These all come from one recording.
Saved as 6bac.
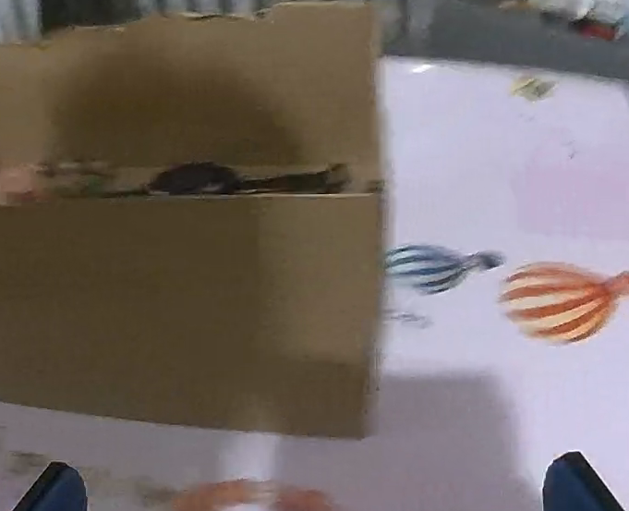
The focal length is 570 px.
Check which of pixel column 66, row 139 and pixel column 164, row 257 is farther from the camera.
pixel column 66, row 139
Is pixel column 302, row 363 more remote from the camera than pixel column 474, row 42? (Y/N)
N
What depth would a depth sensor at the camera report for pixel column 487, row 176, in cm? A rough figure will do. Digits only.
36
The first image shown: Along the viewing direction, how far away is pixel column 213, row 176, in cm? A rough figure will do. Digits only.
35
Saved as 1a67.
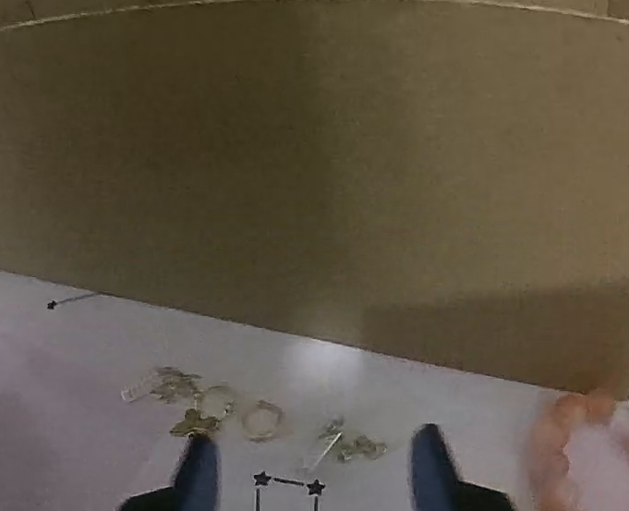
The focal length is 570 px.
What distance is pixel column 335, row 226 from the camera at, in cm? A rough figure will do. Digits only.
14
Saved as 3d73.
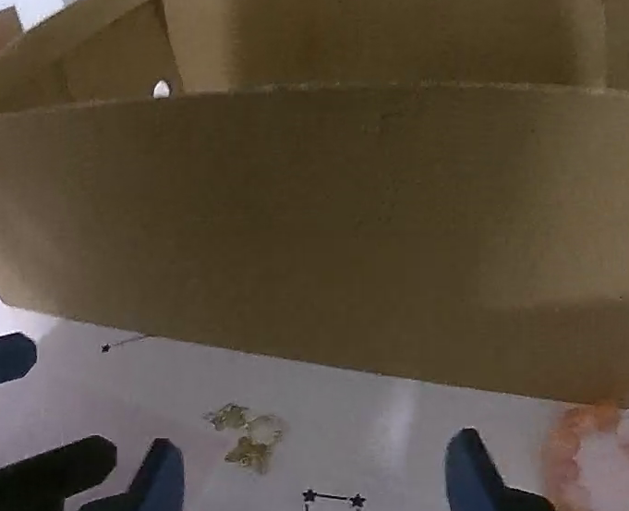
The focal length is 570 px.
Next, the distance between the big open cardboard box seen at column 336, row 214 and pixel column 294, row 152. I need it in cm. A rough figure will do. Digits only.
2
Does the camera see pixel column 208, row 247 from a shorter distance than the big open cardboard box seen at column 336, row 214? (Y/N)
N
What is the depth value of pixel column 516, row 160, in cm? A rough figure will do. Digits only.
12
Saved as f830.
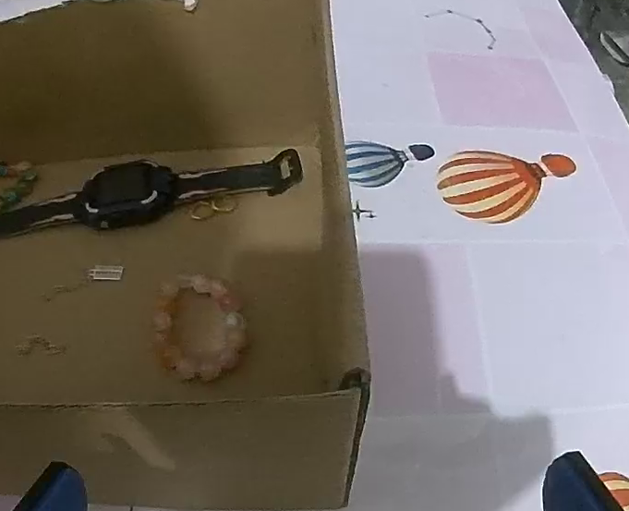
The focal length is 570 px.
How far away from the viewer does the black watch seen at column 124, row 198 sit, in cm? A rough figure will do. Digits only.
30
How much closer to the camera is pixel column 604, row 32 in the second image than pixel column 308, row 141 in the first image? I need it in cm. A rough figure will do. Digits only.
27
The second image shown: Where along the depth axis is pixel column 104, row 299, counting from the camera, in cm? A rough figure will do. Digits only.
21
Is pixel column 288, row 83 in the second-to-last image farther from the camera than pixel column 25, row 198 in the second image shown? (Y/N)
Y
